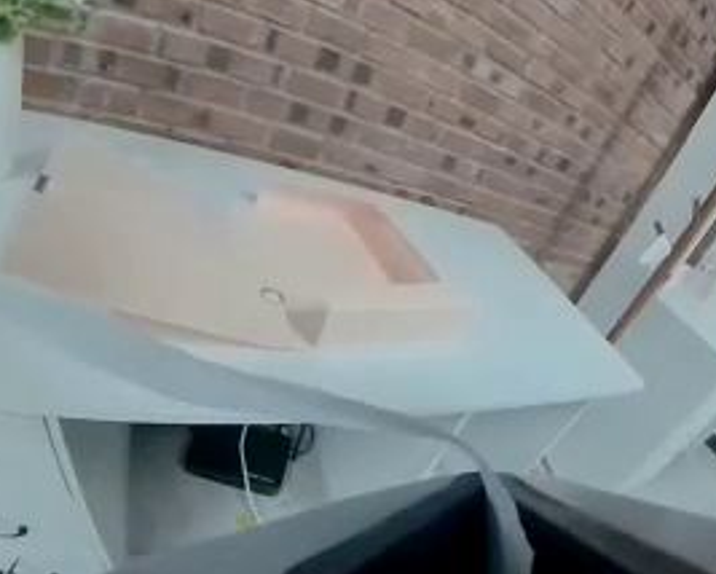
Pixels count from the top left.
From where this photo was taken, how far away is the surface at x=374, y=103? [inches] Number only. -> 32.3
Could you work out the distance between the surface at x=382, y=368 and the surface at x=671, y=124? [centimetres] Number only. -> 129.6
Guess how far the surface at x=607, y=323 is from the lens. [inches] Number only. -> 47.8
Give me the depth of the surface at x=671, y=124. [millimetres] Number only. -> 1009
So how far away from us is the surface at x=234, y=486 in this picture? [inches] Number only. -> 39.7
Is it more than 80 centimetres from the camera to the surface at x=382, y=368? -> no
